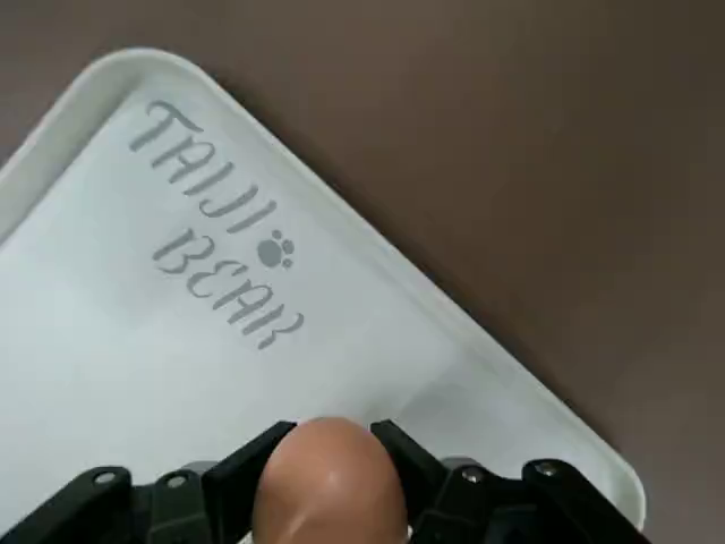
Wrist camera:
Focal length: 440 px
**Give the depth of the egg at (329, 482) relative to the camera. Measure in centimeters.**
Somewhere near 11.6 cm.

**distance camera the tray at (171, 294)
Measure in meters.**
I'd estimate 0.185 m.

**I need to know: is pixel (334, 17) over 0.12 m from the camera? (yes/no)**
Yes.

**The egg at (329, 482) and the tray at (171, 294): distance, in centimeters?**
Around 11.0 cm, point to point.

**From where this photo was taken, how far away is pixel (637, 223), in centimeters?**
It's 20.0 cm away.

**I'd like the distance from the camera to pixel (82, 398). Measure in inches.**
7.4 in, roughly.

